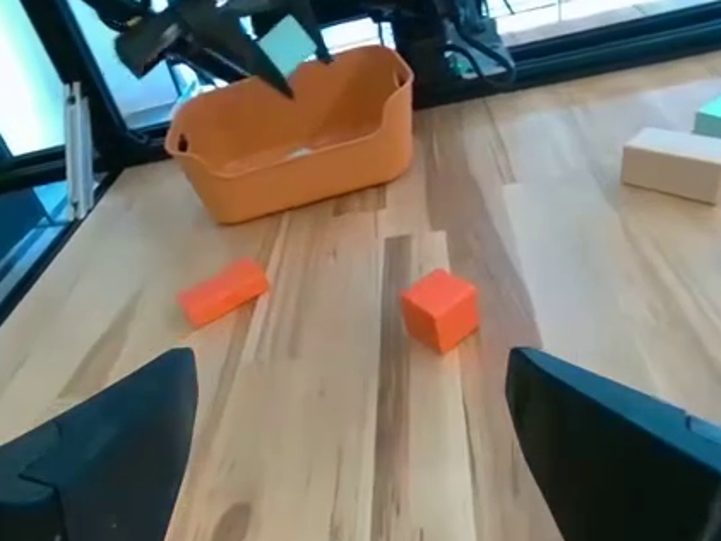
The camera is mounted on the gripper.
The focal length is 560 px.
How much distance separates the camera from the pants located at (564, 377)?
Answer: can't see any pants
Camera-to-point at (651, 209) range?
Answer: ~378 millimeters
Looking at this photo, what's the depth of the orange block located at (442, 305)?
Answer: ~301 millimeters
